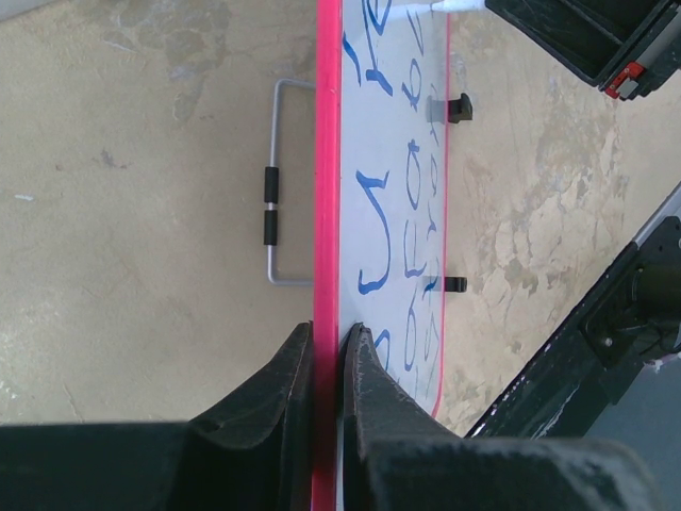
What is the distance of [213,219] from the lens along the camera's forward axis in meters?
0.330

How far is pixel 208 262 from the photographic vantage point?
330 millimetres

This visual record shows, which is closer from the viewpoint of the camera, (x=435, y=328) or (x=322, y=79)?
(x=322, y=79)

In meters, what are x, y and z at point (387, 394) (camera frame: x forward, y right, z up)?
(0.088, 0.009, -0.027)

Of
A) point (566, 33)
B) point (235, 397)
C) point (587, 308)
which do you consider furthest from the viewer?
point (587, 308)

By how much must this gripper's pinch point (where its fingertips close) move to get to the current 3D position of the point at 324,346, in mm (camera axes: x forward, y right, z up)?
(-28, -2, 2)

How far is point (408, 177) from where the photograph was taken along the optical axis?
22.1 cm

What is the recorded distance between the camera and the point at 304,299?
0.359 metres

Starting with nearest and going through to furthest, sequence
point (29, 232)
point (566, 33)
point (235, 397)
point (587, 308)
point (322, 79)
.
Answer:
point (235, 397) → point (322, 79) → point (566, 33) → point (29, 232) → point (587, 308)

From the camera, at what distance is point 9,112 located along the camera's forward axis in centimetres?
28.1

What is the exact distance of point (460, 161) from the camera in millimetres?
414

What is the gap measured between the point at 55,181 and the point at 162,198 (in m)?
0.063

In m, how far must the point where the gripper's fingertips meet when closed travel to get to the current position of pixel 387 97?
0.096

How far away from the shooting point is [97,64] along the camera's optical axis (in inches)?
11.75

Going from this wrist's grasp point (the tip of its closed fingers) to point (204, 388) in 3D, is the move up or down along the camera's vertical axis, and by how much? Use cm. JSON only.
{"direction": "down", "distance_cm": 7.0}

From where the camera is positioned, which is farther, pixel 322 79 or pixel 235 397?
pixel 322 79

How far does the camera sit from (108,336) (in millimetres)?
306

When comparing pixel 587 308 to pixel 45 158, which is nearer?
pixel 45 158

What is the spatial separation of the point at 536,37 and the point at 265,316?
0.839ft

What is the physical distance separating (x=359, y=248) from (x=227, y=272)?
0.209 metres

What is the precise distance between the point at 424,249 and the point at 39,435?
0.253 metres

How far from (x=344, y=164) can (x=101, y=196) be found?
0.763 feet

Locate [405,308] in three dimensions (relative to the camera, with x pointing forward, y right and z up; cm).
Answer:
(22.3, 3.2, -2.6)

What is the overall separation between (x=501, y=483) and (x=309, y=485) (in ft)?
0.245

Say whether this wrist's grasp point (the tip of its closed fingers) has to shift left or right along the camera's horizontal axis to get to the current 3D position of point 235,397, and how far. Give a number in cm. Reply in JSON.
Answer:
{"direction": "left", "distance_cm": 1.8}

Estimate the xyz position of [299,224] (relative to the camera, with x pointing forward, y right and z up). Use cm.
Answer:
(35.6, -3.1, 2.4)

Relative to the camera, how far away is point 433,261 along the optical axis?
0.319 metres
